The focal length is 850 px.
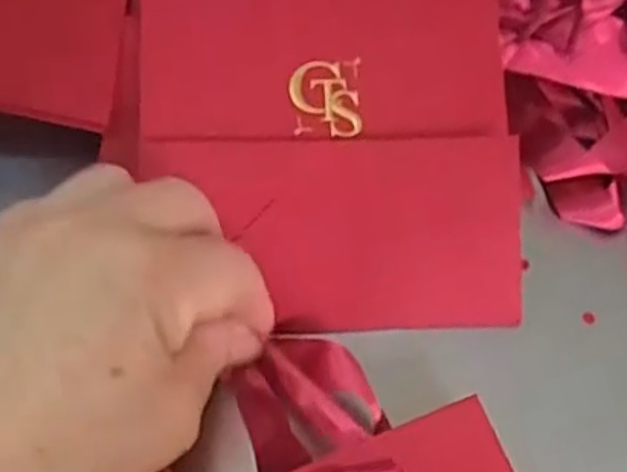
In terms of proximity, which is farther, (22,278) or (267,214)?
(267,214)

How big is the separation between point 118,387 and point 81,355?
0.01 metres

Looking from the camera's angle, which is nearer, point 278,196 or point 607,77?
point 278,196

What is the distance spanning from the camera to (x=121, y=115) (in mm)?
320

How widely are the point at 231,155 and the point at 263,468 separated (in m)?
0.11

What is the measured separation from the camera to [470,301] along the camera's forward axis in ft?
1.04

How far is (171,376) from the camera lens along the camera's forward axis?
23.1 centimetres

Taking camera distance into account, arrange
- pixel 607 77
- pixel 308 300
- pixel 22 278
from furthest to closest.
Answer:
pixel 607 77 > pixel 308 300 > pixel 22 278

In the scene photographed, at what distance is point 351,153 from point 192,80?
67 mm

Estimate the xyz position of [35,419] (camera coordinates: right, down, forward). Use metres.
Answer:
(-0.068, 0.045, 0.208)

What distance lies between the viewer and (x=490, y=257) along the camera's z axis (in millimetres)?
314

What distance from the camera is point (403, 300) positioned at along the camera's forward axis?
0.31 meters

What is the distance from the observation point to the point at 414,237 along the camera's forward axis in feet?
1.02

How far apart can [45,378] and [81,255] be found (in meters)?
0.03

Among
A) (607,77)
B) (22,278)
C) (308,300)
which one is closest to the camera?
(22,278)

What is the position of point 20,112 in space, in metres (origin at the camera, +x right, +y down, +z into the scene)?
(-0.106, -0.045, 0.309)

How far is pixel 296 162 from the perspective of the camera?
1.038 feet

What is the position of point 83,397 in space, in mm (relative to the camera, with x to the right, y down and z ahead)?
(-58, 40, 213)

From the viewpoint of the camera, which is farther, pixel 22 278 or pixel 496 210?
pixel 496 210

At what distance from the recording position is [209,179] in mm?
312

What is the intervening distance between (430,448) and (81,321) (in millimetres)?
119

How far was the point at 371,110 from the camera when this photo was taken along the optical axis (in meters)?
0.33

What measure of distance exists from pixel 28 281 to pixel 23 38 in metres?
0.12
